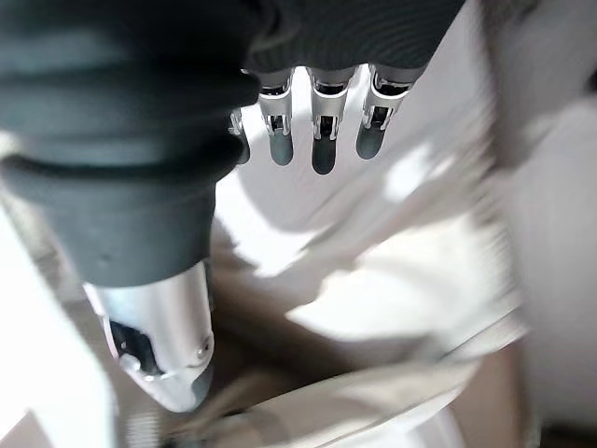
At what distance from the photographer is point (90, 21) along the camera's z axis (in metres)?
0.038

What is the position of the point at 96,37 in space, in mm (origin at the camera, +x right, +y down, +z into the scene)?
(-25, -27, 40)

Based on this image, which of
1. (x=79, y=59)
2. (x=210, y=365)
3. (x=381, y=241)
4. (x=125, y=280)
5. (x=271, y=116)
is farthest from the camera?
(x=381, y=241)

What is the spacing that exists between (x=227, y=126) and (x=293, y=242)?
0.311m

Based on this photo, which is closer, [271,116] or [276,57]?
[276,57]

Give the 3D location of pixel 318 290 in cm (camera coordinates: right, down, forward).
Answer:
(4.5, 7.0, 39.0)

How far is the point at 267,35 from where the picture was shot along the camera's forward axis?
0.061m

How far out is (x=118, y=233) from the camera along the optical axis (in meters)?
0.057

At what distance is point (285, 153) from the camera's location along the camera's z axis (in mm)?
189

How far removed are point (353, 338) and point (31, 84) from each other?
0.413m

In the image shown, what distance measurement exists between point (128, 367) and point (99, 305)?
1.8 cm

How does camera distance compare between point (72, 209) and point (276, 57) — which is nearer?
point (72, 209)

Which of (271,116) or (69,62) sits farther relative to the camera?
(271,116)

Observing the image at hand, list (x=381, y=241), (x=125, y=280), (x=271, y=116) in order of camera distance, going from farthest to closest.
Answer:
(x=381, y=241), (x=271, y=116), (x=125, y=280)

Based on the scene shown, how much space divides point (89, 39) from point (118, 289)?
4.6cm

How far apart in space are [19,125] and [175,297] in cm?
4.2

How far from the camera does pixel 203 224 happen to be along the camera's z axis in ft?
0.216

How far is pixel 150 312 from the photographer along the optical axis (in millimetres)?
67

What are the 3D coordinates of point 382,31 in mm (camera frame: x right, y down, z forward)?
(23, -49, 70)

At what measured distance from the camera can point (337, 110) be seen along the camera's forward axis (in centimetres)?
15.5

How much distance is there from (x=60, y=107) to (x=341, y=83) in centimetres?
12.1

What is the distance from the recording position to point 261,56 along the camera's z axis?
0.072 meters

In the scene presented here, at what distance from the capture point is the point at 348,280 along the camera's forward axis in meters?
0.375
